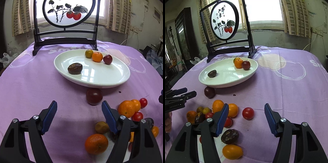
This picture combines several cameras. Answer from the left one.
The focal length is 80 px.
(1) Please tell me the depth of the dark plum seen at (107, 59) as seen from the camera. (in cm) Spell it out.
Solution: Twenty-eight centimetres
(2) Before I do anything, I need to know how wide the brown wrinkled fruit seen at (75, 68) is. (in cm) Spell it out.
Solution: Four centimetres
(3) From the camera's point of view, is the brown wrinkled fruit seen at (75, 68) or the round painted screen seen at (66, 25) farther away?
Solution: The round painted screen
